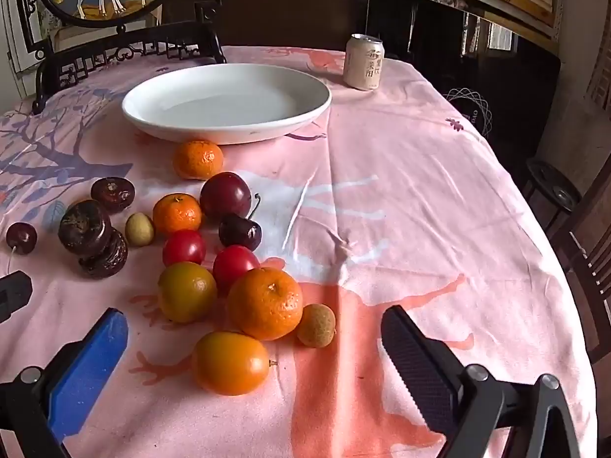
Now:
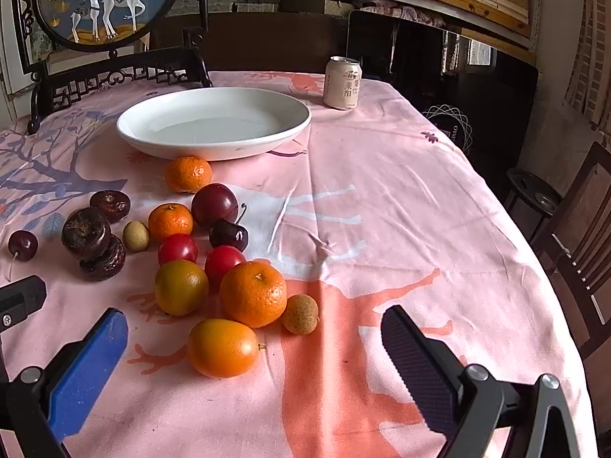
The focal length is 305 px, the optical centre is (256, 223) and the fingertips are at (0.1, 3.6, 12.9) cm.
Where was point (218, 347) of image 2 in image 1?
[225, 362]
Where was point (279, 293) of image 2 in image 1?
[293, 306]
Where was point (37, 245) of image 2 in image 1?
[36, 238]
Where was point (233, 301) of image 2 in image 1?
[242, 314]
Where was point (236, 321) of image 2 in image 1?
[245, 334]
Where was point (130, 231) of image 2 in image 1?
[132, 225]
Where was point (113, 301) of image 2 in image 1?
[114, 301]
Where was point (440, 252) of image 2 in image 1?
[465, 255]
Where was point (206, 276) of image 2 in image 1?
[214, 281]
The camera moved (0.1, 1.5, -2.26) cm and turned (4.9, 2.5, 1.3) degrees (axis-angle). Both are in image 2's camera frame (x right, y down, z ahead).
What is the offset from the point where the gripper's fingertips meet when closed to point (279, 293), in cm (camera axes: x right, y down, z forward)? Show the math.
Match in image 1: (293, 306)
Lens distortion: small
Without the rotation = (293, 306) rotated by (-4.9, -2.5, -1.3) degrees = (283, 334)
Parallax in y = 334 - 293 = 41 px
Pixels from centre = 334 - 223 = 111 px
Depth = (focal length * move down - pixels from centre * move ahead) / parallax = (305 * 1.5 - 111 * (-2.26)) / 41 = (457.5 - (-250.86)) / 41 = 708.36 / 41 = 17.3 cm
Right of the camera = (x - centre x) * depth / focal length = (279 - 256) * 17.3 / 305 = 1.3 cm
Down from the camera = (y - centre y) * depth / focal length = (293 - 223) * 17.3 / 305 = 4.0 cm
From the fingertips = (right, down, depth) - fingertips = (1.3, 4.0, 17.3) - (0.1, 3.6, 12.9) = (1.2, 0.4, 4.4) cm
Between the fingers? no
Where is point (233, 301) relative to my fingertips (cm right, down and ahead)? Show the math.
Match in image 1: (242, 314)
Lens distortion: small
Without the rotation = (242, 314) rotated by (-4.9, -2.5, -1.3) degrees = (230, 344)
Parallax in y = 344 - 301 = 43 px
Pixels from centre = 344 - 223 = 121 px
Depth = (focal length * move down - pixels from centre * move ahead) / parallax = (305 * 1.5 - 121 * (-2.26)) / 43 = (457.5 - (-273.46)) / 43 = 730.96 / 43 = 17.0 cm
Right of the camera ≈ -1.3 cm
Down from the camera ≈ 4.5 cm
From the fingertips = (right, down, depth) - fingertips = (-1.3, 4.5, 17.0) - (0.1, 3.6, 12.9) = (-1.4, 0.9, 4.1) cm
Between the fingers? no
